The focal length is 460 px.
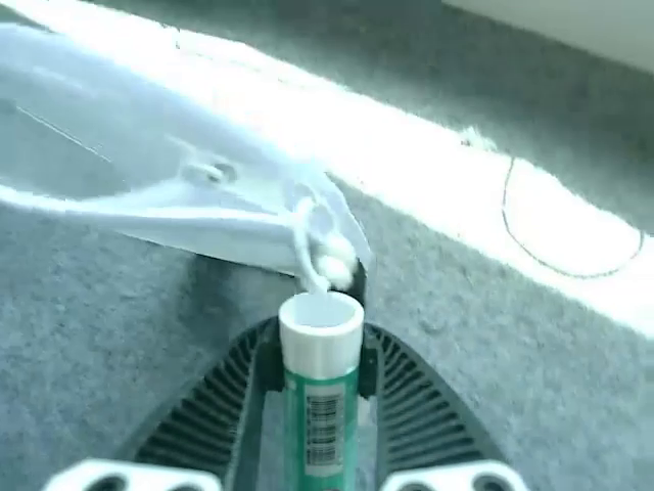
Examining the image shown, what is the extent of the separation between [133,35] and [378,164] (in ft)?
0.862

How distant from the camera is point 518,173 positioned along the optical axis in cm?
34.2

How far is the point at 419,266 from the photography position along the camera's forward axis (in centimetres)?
31.3

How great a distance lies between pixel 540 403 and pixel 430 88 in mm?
250

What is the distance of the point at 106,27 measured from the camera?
0.427 meters

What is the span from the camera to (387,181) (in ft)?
1.124

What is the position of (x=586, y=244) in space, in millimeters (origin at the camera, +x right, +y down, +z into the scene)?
(168, -1, 315)

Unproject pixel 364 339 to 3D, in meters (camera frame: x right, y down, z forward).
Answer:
(0.006, 0.024, 0.118)

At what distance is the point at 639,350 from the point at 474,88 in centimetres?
22.7

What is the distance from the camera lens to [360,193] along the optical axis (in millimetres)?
339

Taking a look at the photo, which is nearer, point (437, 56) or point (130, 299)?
point (130, 299)

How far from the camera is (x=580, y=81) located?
376mm

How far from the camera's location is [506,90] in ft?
1.230

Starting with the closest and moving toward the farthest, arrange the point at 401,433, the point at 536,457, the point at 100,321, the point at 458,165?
the point at 401,433 → the point at 536,457 → the point at 100,321 → the point at 458,165

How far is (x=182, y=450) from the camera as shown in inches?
3.20

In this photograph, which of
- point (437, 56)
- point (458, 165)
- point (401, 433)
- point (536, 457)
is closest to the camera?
point (401, 433)

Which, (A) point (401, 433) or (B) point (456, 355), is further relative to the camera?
(B) point (456, 355)

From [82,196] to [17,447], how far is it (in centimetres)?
17.4

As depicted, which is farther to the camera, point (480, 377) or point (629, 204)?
point (629, 204)

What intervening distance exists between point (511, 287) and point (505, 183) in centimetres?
8.2

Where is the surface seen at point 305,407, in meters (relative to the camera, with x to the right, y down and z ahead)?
(-0.009, 0.041, 0.116)

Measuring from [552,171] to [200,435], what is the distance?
0.327m

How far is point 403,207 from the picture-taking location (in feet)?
1.092
